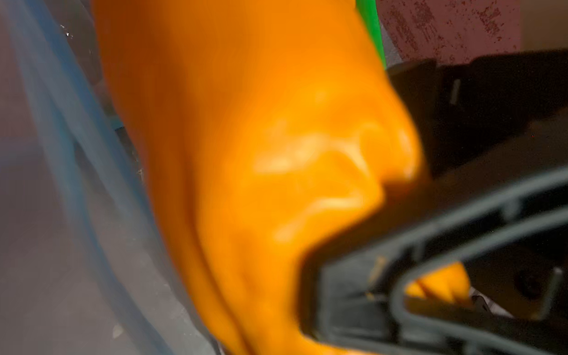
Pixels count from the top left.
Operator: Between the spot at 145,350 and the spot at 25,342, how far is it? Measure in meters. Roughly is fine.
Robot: 0.09
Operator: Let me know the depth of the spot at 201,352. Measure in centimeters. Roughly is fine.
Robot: 26
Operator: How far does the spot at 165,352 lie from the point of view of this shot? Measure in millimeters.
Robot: 242
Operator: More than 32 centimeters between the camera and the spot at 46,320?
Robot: nope
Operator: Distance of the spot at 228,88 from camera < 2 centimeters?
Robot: nope
